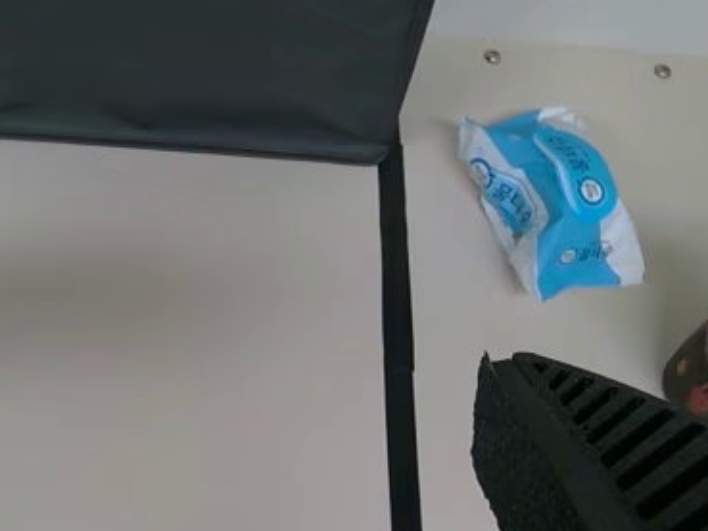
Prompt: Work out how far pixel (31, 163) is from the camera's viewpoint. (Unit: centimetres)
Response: Roughly 50.4 centimetres from the viewpoint.

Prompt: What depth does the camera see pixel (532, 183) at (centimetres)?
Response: It's roughly 50.2 centimetres from the lens.

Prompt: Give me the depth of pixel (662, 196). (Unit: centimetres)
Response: Its depth is about 58.0 centimetres.

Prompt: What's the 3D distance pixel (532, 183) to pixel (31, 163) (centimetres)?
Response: Around 33.4 centimetres, point to point.

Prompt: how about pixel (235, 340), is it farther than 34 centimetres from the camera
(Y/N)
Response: Y.

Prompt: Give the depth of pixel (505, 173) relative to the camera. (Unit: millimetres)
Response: 512 millimetres or so.

